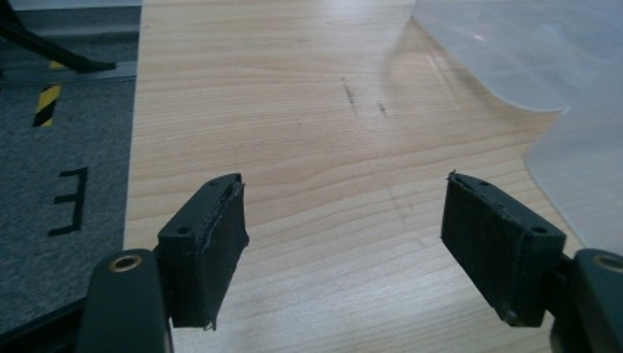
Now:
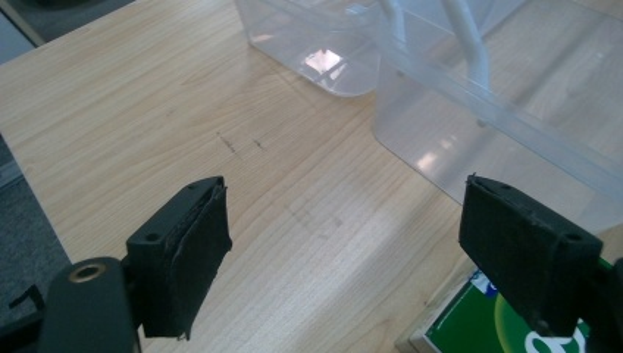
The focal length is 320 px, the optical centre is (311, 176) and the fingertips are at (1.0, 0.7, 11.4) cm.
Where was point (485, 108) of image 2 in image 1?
out of view
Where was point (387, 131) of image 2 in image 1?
[544, 167]
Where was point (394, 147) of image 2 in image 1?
[548, 189]
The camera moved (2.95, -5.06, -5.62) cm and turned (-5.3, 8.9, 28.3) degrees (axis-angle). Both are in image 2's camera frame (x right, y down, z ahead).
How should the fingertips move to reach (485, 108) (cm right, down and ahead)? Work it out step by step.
Same point in image 1: out of view, so can't triangulate
Depth ≈ 17.2 cm
Right of the camera = (x - centre x) · depth / focal length = (485 - 311) · 17.2 / 320 = 9.4 cm
Down from the camera = (y - centre y) · depth / focal length = (108 - 176) · 17.2 / 320 = -3.7 cm
Offset = (right, down, depth) - fingertips = (9.4, -3.7, 17.2) - (1.0, 0.7, 11.4) = (8.4, -4.4, 5.8) cm
If I closed now, would that point be between the fingertips? no
